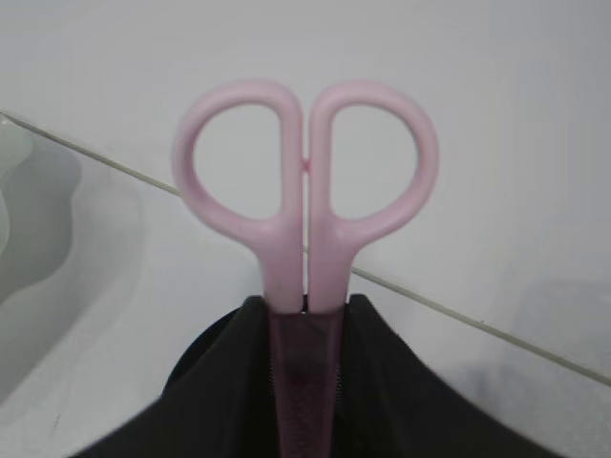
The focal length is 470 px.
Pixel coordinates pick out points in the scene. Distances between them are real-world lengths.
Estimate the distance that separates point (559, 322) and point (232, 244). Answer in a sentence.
Measured in 3D, the distance from point (559, 322) to point (232, 244) is 8.0in.

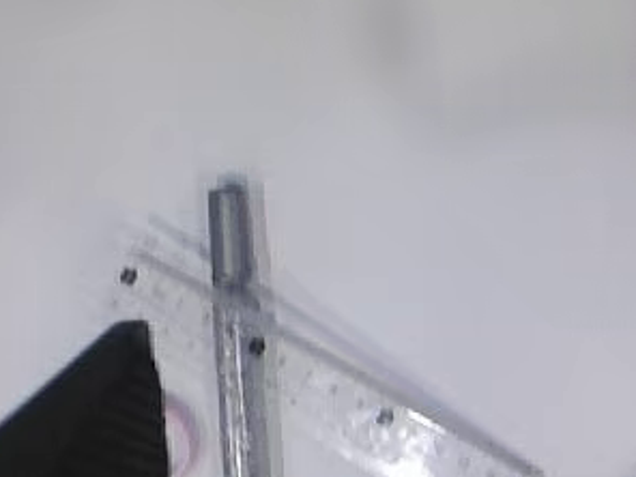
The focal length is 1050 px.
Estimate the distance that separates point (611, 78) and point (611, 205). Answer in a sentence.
Measured in 3D, the distance from point (611, 78) to point (611, 205) is 1.6in.

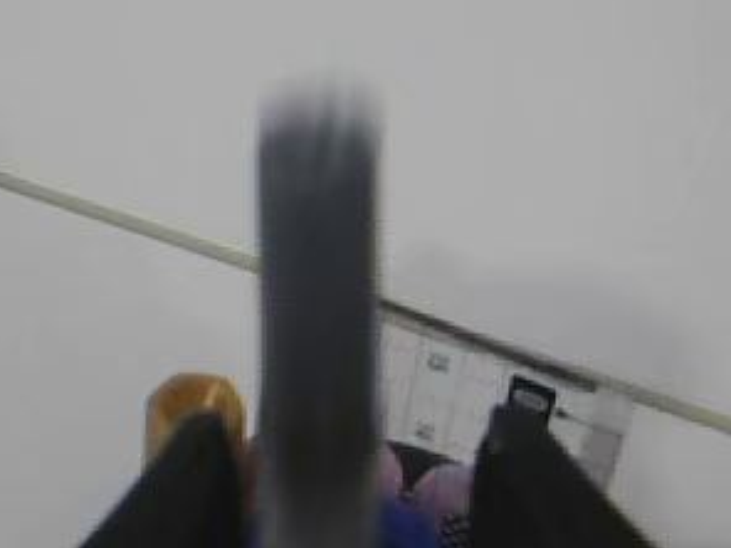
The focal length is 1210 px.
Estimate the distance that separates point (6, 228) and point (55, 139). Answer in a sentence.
Measured in 3D, the distance from point (6, 228) to point (55, 139) is 1.3in.

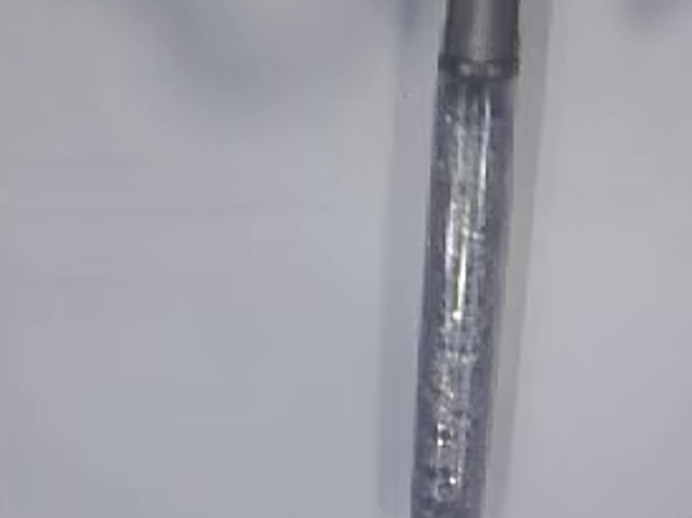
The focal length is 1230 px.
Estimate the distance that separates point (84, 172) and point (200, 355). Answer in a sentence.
Measured in 3D, the distance from point (84, 172) to point (200, 355) is 1.6in.

